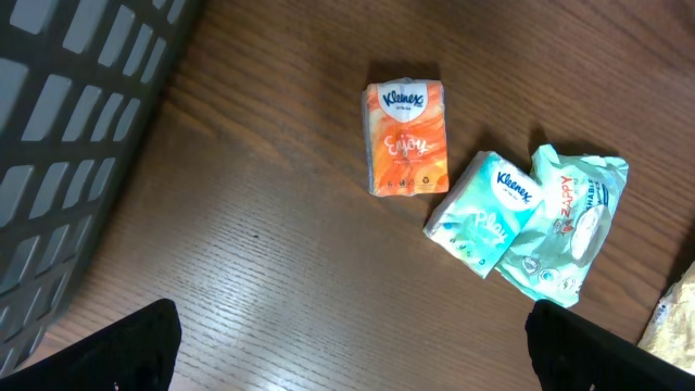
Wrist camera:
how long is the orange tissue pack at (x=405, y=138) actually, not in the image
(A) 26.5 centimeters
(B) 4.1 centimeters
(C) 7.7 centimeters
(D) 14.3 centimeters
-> C
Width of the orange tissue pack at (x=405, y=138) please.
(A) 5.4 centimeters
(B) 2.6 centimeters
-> A
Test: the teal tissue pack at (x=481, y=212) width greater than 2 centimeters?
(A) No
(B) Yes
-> B
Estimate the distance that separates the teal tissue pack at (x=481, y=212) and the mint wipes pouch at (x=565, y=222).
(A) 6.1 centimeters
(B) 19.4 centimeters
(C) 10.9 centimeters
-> A
